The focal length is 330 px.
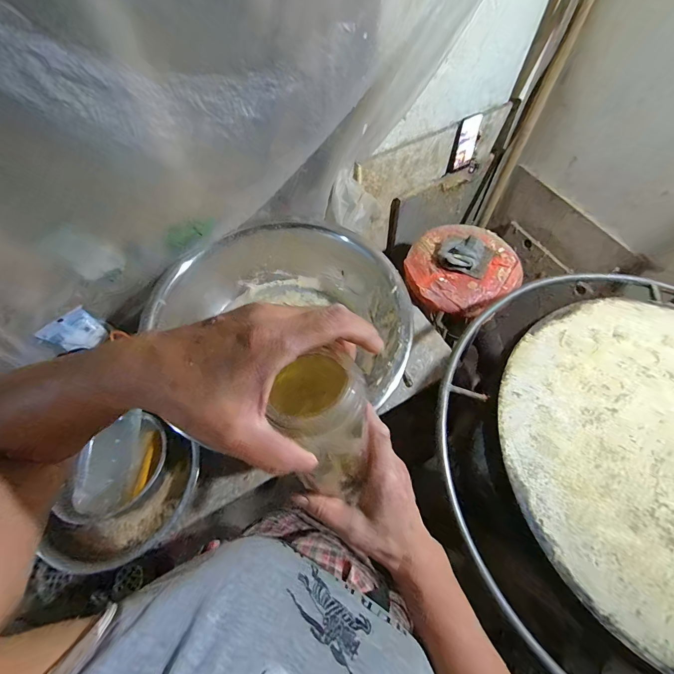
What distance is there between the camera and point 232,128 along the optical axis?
0.663m

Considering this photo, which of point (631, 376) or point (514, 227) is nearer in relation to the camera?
point (631, 376)

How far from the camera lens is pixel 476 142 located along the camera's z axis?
1.044m

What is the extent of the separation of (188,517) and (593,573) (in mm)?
742

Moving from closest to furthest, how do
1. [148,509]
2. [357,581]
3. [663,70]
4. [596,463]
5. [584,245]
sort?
1. [357,581]
2. [596,463]
3. [148,509]
4. [663,70]
5. [584,245]

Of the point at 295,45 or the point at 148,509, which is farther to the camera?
the point at 148,509

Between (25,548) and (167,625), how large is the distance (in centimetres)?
11.3

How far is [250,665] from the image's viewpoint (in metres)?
0.213

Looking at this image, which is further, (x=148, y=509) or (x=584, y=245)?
(x=584, y=245)

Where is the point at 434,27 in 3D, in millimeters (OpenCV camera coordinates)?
(197, -627, 678)

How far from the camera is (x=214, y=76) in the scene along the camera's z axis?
588 millimetres

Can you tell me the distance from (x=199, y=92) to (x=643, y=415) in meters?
0.978

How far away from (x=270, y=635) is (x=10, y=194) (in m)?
0.859

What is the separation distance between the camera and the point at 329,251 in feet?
3.083

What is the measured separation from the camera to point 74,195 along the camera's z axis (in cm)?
69.6

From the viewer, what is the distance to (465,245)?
932 millimetres

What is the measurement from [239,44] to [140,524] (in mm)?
921

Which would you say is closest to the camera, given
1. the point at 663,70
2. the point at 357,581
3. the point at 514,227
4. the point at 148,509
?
the point at 357,581

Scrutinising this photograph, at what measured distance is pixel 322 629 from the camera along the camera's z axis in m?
0.249

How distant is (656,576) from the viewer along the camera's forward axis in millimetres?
489

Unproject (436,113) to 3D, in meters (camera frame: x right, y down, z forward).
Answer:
(0.273, -0.611, 0.918)

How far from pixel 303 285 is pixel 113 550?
746mm

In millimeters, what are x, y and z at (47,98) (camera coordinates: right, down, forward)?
(-439, -361, 508)
